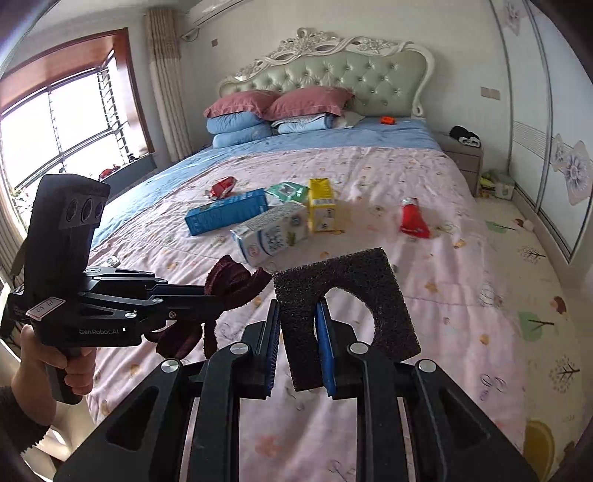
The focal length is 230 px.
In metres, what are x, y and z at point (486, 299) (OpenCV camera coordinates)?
(0.228, 0.059, 0.194)

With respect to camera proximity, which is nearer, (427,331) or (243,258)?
(427,331)

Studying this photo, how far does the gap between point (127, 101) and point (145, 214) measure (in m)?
2.097

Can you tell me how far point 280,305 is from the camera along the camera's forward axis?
0.390 feet

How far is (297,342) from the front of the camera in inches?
4.25

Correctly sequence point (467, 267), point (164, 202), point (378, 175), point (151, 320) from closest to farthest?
1. point (151, 320)
2. point (467, 267)
3. point (378, 175)
4. point (164, 202)

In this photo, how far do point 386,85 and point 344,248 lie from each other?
1804 mm

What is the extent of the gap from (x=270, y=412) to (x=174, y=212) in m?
0.616

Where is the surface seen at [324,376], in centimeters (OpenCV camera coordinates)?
(1.1, 4.9, 7.7)

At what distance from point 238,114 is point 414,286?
1.853 metres

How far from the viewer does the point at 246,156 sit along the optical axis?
3.275 ft

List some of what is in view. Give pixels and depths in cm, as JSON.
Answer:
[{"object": "bed", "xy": [463, 297], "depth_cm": 20.9}]

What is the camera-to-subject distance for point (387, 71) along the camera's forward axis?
1.291 metres

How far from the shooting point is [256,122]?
1.567m

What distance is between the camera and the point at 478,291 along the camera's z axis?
206 mm

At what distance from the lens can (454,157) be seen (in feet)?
4.196

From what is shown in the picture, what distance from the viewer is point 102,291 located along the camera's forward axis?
136 millimetres

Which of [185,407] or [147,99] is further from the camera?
[147,99]
